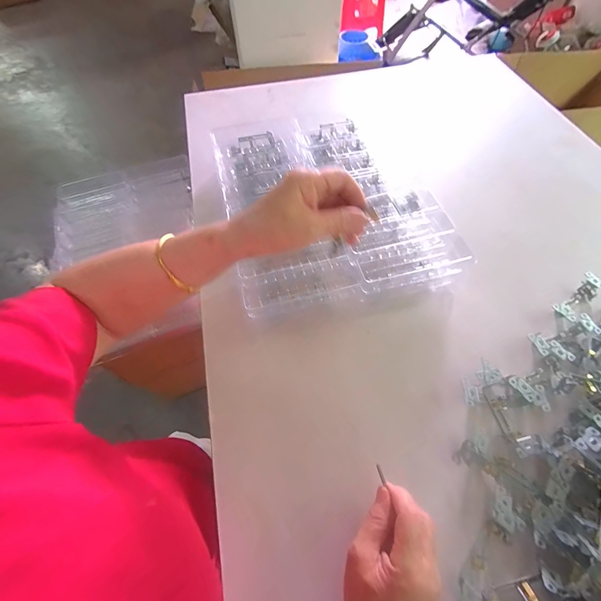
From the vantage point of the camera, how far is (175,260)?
316mm

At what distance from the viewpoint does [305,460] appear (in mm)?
418

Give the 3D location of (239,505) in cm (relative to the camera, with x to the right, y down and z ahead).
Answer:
(-7.8, 26.3, 39.1)

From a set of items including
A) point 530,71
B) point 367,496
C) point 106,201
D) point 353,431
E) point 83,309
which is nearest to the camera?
point 83,309

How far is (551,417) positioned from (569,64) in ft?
7.428

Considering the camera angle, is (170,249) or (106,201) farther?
(106,201)

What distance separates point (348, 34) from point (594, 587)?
9.012 ft

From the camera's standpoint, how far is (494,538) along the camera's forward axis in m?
0.341

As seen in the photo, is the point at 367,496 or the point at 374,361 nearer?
the point at 367,496

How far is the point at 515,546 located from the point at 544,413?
0.533 ft

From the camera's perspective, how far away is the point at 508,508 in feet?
1.114

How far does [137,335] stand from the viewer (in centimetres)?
70.3

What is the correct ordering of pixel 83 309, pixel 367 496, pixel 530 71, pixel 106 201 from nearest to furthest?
1. pixel 83 309
2. pixel 367 496
3. pixel 106 201
4. pixel 530 71

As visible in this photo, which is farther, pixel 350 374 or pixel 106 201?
pixel 106 201

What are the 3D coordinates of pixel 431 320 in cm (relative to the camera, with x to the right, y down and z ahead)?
(20.3, 3.1, 47.5)

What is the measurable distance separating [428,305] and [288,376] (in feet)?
0.814

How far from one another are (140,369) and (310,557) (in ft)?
2.953

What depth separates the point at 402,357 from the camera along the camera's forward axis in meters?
0.454

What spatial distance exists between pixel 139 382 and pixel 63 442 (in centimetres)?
92.4

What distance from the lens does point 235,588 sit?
0.335m

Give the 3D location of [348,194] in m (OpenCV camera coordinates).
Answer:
(0.049, -0.108, 0.312)

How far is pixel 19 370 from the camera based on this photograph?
22.1 cm

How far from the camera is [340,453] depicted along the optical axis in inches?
16.21
